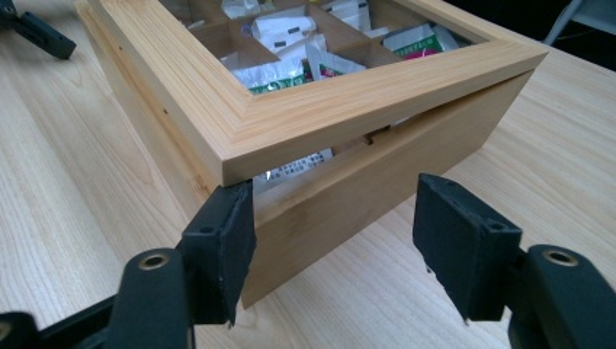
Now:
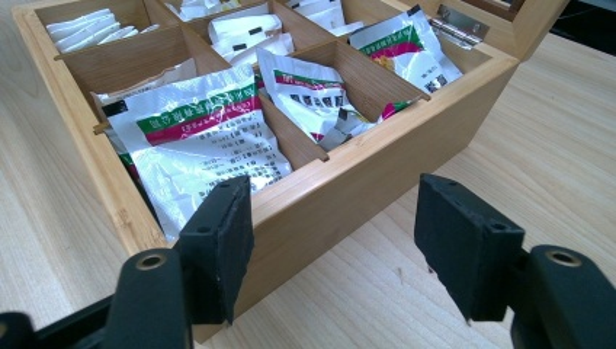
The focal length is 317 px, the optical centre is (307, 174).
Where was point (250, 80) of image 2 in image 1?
[299, 72]
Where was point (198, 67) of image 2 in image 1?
[241, 60]
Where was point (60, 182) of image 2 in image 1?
[107, 162]
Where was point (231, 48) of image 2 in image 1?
[273, 45]
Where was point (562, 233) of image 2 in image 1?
[570, 227]
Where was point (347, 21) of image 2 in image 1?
[373, 26]
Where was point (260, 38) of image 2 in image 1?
[298, 37]
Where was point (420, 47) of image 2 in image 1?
[443, 54]
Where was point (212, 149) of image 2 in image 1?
hidden
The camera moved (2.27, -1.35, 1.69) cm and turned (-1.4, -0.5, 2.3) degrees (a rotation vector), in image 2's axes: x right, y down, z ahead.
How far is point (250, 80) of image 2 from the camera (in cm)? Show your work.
Same point in image 1: (299, 72)
Lens distortion: small
Corrected for the turn = (299, 72) rotated by (1.4, 0.5, -2.3) degrees = (297, 64)
Parallax in x = 297 − 250 = 47 px
Pixels from centre = 297 − 307 = -10 px
Depth = (focal length × move right − pixels from centre × move ahead) ÷ parallax = (317 × 2.27 − (-10) × 1.69) ÷ 47 = (719.59 − (-16.9)) ÷ 47 = 736.49 ÷ 47 = 15.7 cm
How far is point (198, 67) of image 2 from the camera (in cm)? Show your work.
Same point in image 1: (241, 60)
Lens distortion: small
Corrected for the turn = (241, 60) rotated by (1.4, 0.5, -2.3) degrees = (239, 54)
Parallax in x = 239 − 198 = 41 px
Pixels from centre = 239 − 307 = -68 px
Depth = (focal length × move right − pixels from centre × move ahead) ÷ parallax = (317 × 2.27 − (-68) × 1.69) ÷ 41 = (719.59 − (-114.92)) ÷ 41 = 834.51 ÷ 41 = 20.4 cm
